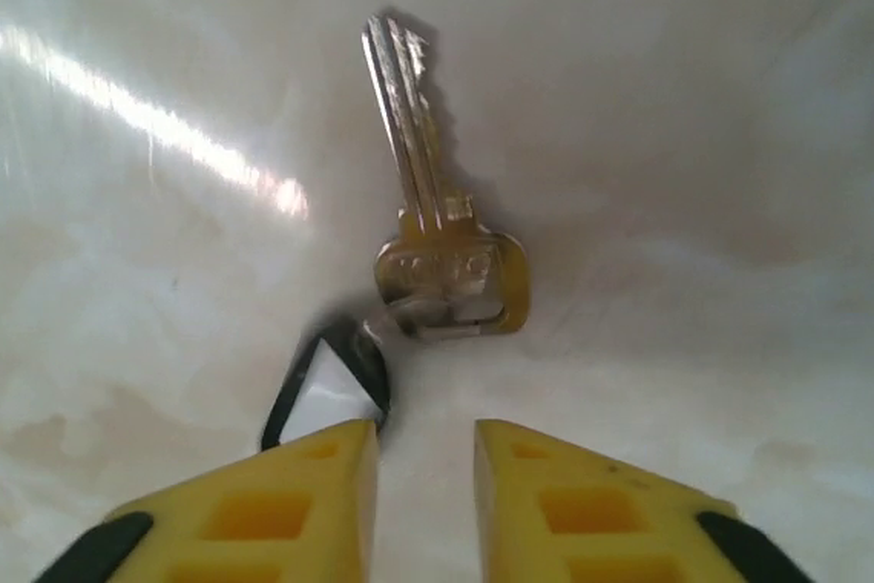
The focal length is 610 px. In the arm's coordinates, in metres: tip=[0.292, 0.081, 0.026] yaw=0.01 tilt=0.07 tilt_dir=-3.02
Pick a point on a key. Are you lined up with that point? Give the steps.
Key: at (445, 256)
Going straight down, the gripper lands at: (433, 369)
Gap right in the picture: about 0.001 m
Gap up in the picture: about 0.025 m
Picture right, in the arm's axes = (cos(yaw), sin(yaw)) = (cos(0.01), sin(0.01)) = (1.000, 0.010)
Picture up, in the arm's axes = (-sin(yaw), cos(yaw)) = (-0.010, 1.000)
Move = gap right * picture right + gap up * picture up = 0.001 * (1.000, 0.010) + 0.025 * (-0.010, 1.000) = (0.001, 0.025) m
New position = tip + move = (0.292, 0.081) + (0.001, 0.025) = (0.293, 0.106) m
Distance to move = sqrt(0.001^2 + 0.025^2) = 0.025 m
Lined up (within 0.02 m)? 0.025 >= 0.02, so no
